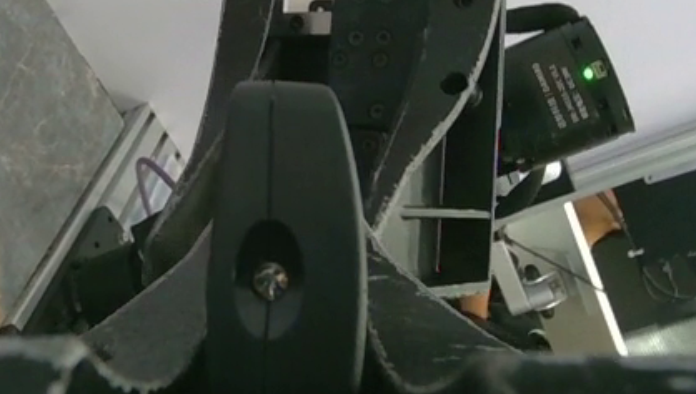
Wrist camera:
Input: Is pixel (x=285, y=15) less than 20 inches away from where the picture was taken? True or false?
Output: True
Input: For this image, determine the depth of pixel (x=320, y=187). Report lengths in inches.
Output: 3 inches
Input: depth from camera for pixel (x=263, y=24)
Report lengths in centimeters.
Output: 24 centimeters
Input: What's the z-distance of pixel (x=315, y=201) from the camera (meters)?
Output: 0.07 meters
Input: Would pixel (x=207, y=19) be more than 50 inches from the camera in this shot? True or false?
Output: False
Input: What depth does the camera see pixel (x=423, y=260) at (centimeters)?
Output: 22 centimeters
